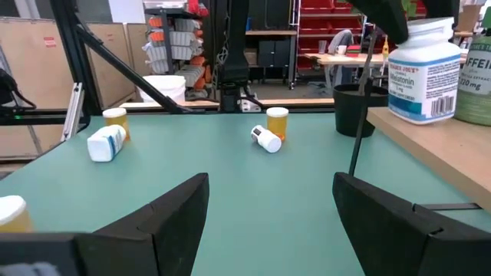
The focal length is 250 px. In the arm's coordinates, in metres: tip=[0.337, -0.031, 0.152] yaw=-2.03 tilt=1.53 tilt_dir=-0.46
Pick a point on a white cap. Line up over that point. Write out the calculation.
White cap: pixel (12, 202)
Spot straight below the gripper: below the image
Error right in the image: about -0.251 m
Error up in the image: about 0.112 m
Image right, in the arm's axes = (cos(yaw), sin(yaw)) = (cos(-2.03), sin(-2.03)) = (-0.443, -0.896)
Image up, in the arm's axes = (-sin(yaw), cos(yaw)) = (0.896, -0.443)
Move = error right * image right + error up * image up = -0.251 * (-0.443, -0.896) + 0.112 * (0.896, -0.443) = (0.212, 0.175) m
New position = tip + move = (0.337, -0.031) + (0.212, 0.175) = (0.549, 0.144) m
Length of the move = sqrt(0.212^2 + 0.175^2) = 0.275 m
Lined up before moving (within 0.02 m)? 0.275 >= 0.02, so no
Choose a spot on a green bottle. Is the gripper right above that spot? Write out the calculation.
Green bottle: pixel (472, 108)
Spot straight below the gripper: below the image
Error right in the image: about 0.190 m
Error up in the image: about 0.117 m
Image right, in the arm's axes = (cos(yaw), sin(yaw)) = (cos(-2.03), sin(-2.03)) = (-0.443, -0.896)
Image up, in the arm's axes = (-sin(yaw), cos(yaw)) = (0.896, -0.443)
Move = error right * image right + error up * image up = 0.190 * (-0.443, -0.896) + 0.117 * (0.896, -0.443) = (0.021, -0.222) m
New position = tip + move = (0.337, -0.031) + (0.021, -0.222) = (0.358, -0.253) m
Length of the move = sqrt(0.021^2 + (-0.222)^2) = 0.223 m
Lined up (within 0.02 m)? 0.223 >= 0.02, so no
